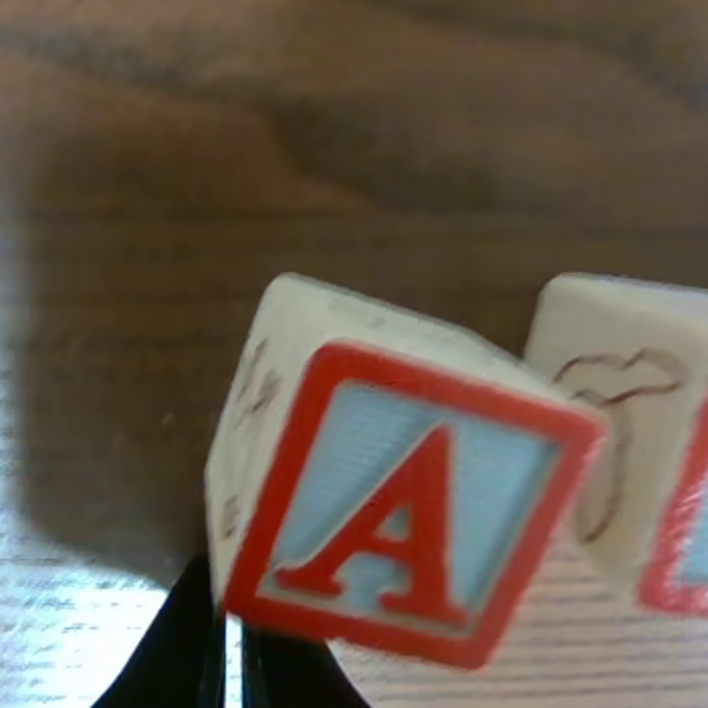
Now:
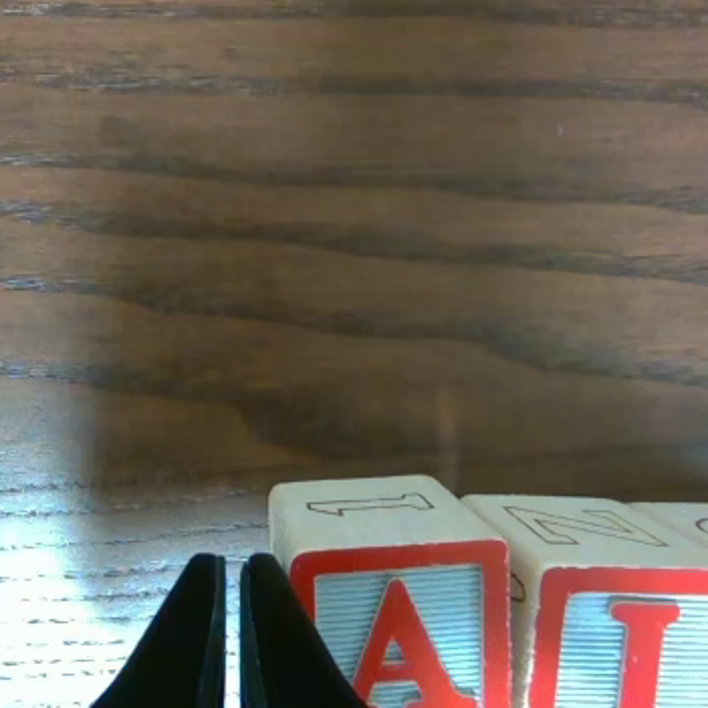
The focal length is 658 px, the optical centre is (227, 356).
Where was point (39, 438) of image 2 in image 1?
out of view
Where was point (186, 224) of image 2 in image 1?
out of view
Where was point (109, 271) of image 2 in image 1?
out of view
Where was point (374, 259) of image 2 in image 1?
out of view
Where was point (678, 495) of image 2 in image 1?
out of view
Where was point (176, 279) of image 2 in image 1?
out of view
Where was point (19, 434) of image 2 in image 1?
out of view
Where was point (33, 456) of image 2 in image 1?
out of view
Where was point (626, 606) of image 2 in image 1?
out of view
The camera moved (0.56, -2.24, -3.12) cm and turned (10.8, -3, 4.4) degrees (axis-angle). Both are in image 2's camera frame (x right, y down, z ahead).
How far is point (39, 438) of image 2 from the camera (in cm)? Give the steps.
Same point in image 1: out of view, so can't triangulate
Depth ≈ 11.3 cm
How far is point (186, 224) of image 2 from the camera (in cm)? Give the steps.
Same point in image 1: out of view, so can't triangulate
Depth ≈ 10.9 cm
